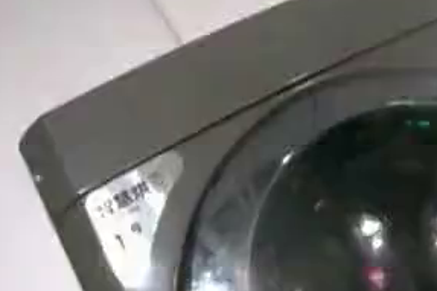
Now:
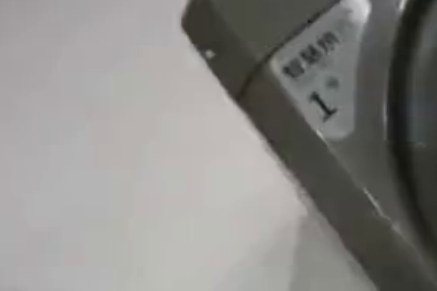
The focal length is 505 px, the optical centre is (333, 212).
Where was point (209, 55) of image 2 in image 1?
[38, 179]
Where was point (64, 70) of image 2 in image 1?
out of view
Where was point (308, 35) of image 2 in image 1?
[124, 181]
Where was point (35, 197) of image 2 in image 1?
out of view
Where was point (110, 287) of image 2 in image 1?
out of view
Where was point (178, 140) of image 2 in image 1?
[44, 219]
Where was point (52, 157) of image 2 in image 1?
out of view
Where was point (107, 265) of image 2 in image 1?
out of view
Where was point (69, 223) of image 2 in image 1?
out of view
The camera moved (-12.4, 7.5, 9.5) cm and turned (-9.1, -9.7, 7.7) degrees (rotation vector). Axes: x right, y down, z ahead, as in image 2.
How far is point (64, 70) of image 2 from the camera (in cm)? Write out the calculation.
In image 1: out of view, so can't triangulate
Depth by eye ≈ 137.2 cm
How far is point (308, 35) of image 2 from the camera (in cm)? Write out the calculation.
In image 1: (124, 181)
Lens distortion: small
Without the rotation = (124, 181) rotated by (9.1, 9.7, -7.7) degrees = (208, 125)
Shift in x = 208 − 308 = -100 px
Pixels from centre = 208 − 333 = -125 px
Depth = (focal length × move right − pixels from centre × move ahead) ÷ shift = (505 × (-12.4) − (-125) × 9.5) ÷ (-100) = (-6262 − (-1187.5)) ÷ (-100) = -5074.5 ÷ (-100) = 50.7 cm
